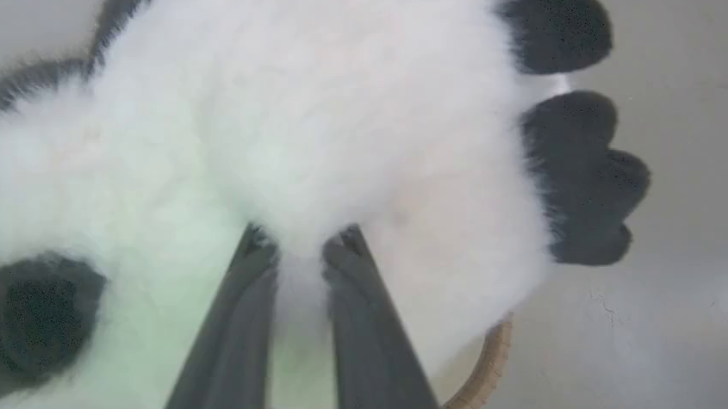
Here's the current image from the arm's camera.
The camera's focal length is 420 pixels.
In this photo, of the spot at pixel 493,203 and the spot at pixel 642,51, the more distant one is the spot at pixel 642,51.
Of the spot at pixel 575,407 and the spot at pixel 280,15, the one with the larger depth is the spot at pixel 575,407.
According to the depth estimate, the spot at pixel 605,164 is 10.5 cm from the camera.
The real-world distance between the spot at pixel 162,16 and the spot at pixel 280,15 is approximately 3.2 cm.
